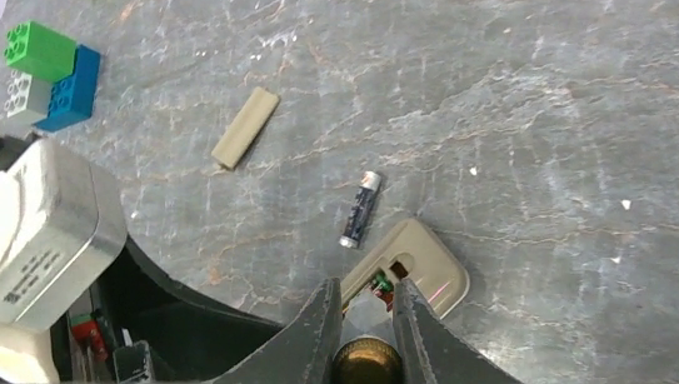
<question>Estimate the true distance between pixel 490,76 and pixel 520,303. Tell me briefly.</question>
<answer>The distance from pixel 490,76 to pixel 520,303 is 11.5 cm.</answer>
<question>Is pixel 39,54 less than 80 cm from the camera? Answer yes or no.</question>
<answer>Yes.</answer>
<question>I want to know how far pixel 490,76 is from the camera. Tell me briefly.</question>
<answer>Pixel 490,76 is at a depth of 27.4 cm.</answer>
